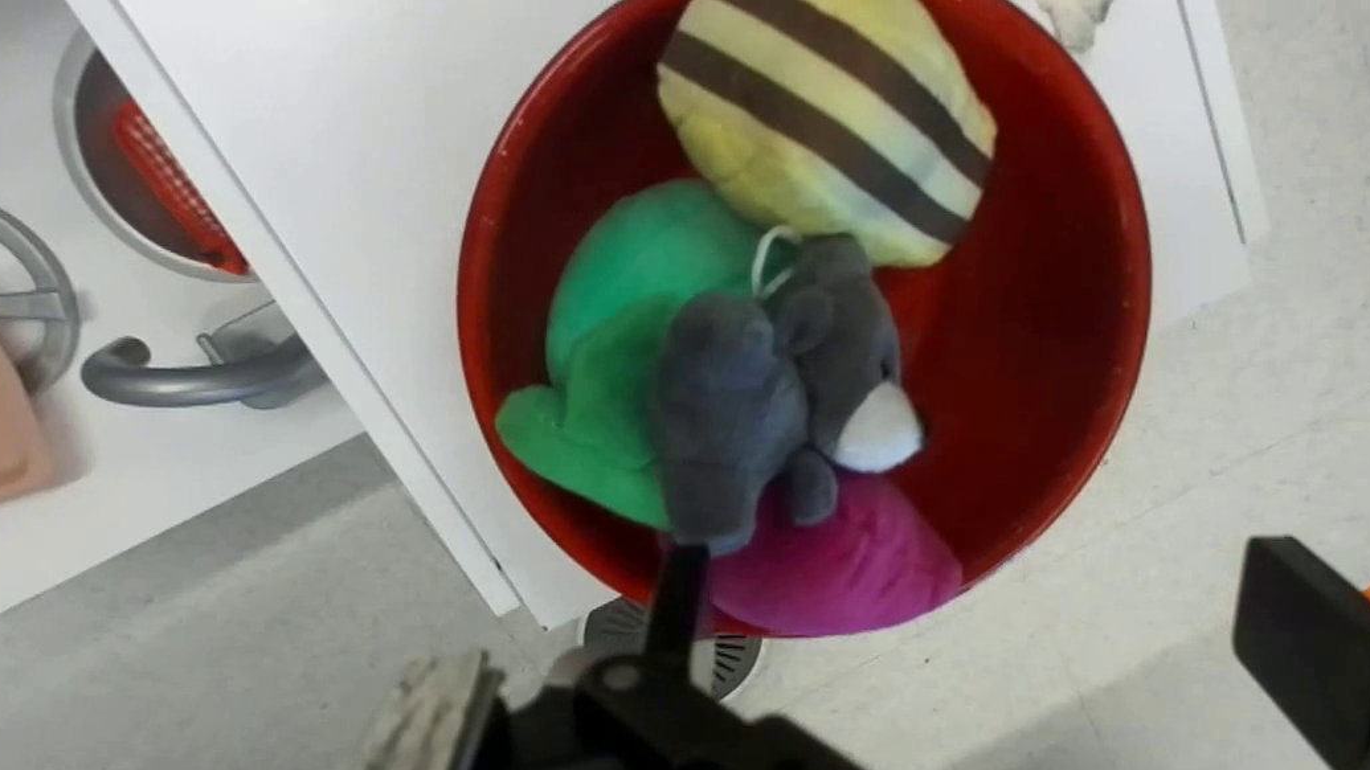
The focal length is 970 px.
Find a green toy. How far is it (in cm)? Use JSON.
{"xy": [667, 248], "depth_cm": 20.9}
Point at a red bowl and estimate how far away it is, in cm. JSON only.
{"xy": [1021, 318], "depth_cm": 25.8}
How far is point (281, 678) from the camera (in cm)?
120.3
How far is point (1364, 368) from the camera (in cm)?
122.9
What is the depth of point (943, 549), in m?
0.24
